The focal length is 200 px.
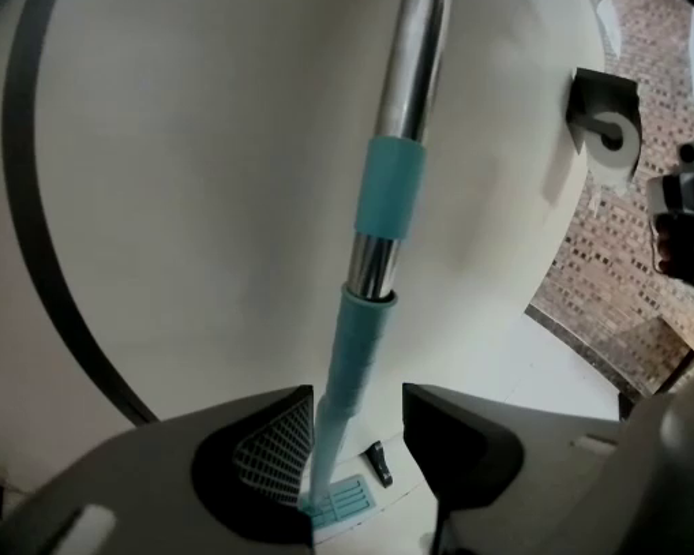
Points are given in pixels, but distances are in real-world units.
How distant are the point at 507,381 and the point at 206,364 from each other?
1362 millimetres

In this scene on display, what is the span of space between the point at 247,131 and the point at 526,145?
265mm

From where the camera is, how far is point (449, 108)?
0.104m

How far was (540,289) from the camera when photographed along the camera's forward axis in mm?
1473

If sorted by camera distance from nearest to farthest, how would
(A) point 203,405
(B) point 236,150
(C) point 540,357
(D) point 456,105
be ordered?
(B) point 236,150 < (D) point 456,105 < (A) point 203,405 < (C) point 540,357

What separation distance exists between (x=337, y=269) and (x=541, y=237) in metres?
0.437

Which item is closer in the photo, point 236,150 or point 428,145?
point 236,150

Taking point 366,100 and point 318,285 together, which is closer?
point 366,100

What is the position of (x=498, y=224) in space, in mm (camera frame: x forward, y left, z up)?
(200, -174, 63)

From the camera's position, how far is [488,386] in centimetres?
85.3

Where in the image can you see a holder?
[608, 135]

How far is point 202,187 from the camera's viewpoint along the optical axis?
80 mm

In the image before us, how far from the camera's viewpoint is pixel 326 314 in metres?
0.152

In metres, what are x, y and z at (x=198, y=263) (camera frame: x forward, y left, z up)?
(0.096, 0.078, 0.008)

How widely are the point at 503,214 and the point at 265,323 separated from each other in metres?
0.266

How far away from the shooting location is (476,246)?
0.198m

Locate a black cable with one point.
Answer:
[37, 209]

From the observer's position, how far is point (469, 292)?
24.5 cm

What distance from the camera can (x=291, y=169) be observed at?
0.306ft
